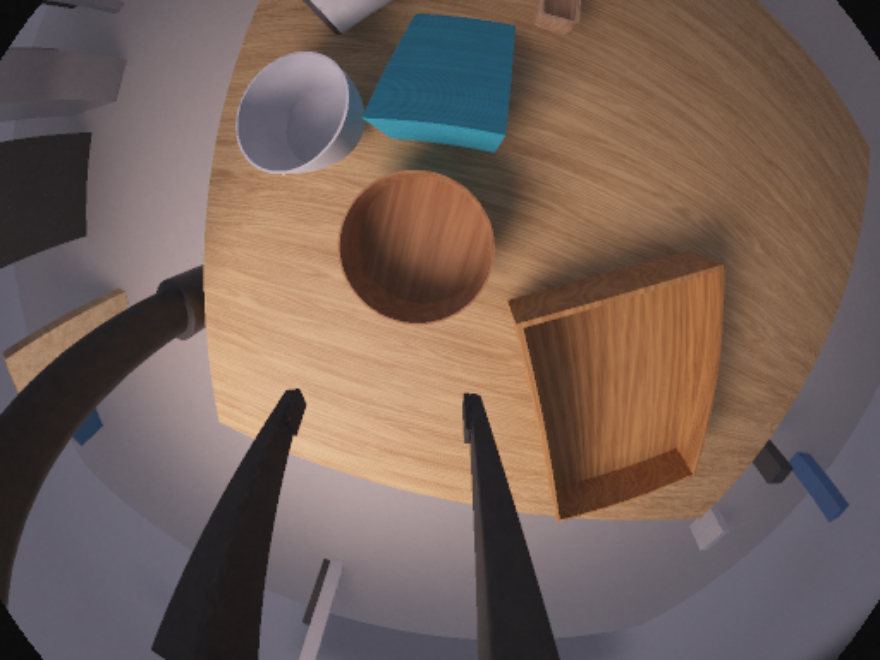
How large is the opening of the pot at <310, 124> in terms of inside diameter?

10.1 centimetres

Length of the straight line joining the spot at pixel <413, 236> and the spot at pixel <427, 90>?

13.4 centimetres

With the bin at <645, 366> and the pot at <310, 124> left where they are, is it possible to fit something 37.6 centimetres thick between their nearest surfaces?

no

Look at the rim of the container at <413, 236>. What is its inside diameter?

12.4 centimetres

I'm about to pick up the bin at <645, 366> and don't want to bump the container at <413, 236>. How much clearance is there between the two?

3.8 centimetres

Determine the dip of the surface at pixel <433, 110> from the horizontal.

32 degrees

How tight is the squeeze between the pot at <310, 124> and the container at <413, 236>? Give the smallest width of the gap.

4.0 centimetres

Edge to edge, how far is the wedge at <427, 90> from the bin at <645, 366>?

14.1 centimetres

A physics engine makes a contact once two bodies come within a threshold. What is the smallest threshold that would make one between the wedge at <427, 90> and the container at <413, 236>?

3.1 centimetres

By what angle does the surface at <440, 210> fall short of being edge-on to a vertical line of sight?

90 degrees

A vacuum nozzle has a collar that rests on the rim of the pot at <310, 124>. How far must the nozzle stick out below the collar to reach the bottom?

6.9 centimetres

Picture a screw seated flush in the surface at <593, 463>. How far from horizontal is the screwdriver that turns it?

90 degrees

